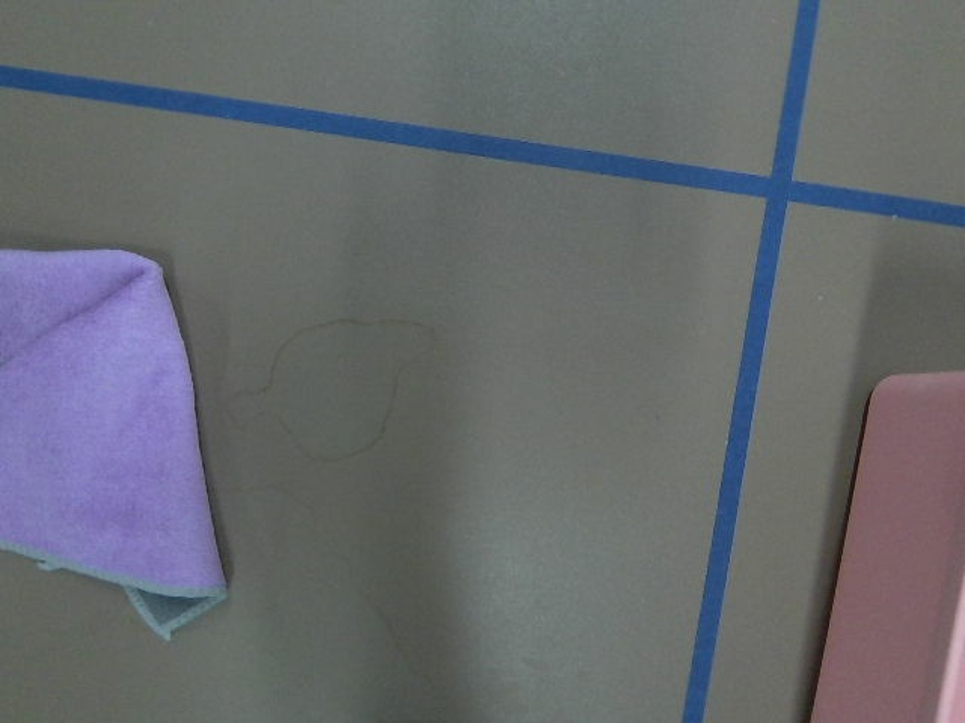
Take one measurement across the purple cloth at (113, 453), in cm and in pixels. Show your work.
Physical size ≈ 15.2 cm
Edges: (113, 250), (113, 580)
Size in the image = 580 - 250 = 330 px
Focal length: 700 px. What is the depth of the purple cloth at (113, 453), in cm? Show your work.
Depth = focal length × physical size / size in the image = 700 × 15.2 / 330 = 32.2 cm
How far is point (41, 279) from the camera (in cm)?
31.8
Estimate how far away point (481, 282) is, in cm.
33.6
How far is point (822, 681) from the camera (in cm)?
32.9
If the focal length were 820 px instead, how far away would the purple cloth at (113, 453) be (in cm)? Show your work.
Depth = focal length × physical size / size in the image = 820 × 15.2 / 330 = 37.8 cm
